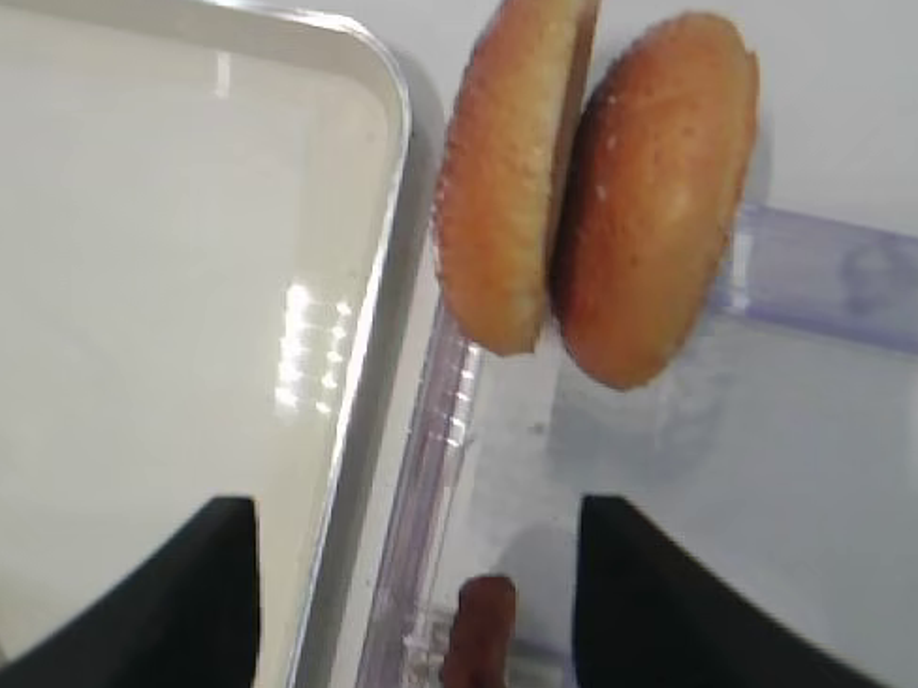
How much farther forward along the tool axis is the white tray at (106, 198) than the fingertips?
206 mm
To aim straight at the white tray at (106, 198), how far up or down in the gripper frame should the gripper travel?
Up: 7 mm
To grab the white tray at (106, 198), do I steer left or right?
Left
